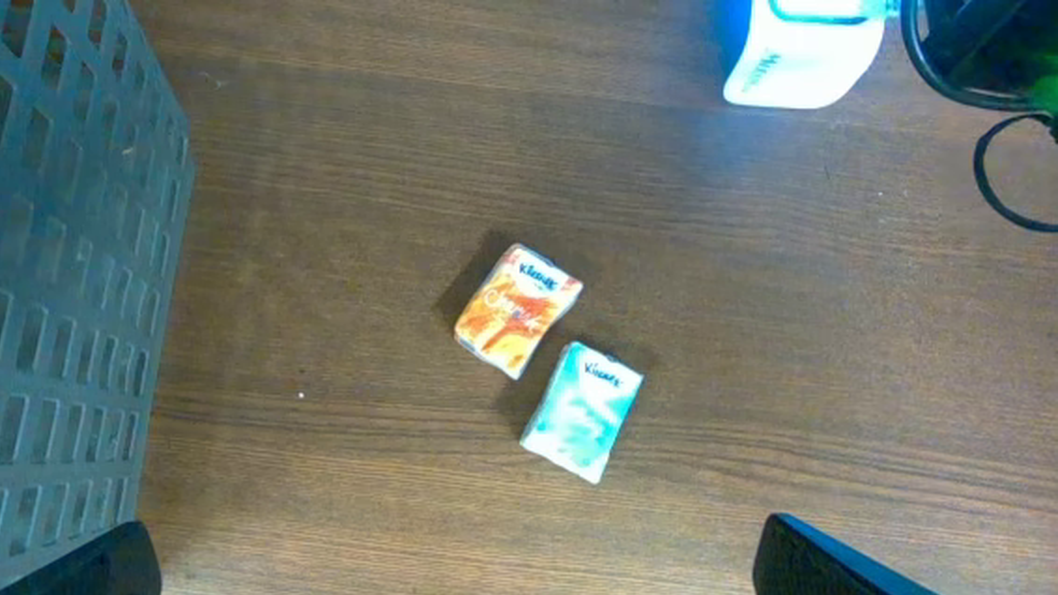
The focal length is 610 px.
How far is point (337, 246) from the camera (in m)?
0.429
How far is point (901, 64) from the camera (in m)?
0.471
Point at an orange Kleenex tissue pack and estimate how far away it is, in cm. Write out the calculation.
Location: (528, 292)
Edge pixels: (480, 358), (549, 263)
Span in pixels = √((549 − 480)² + (358 − 263)²) = 117 px
True span ≈ 7.9 cm
Depth = focal length × true span ÷ span in pixels = 610 × 7.9 ÷ 117 = 41.2 cm
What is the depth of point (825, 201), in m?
0.446
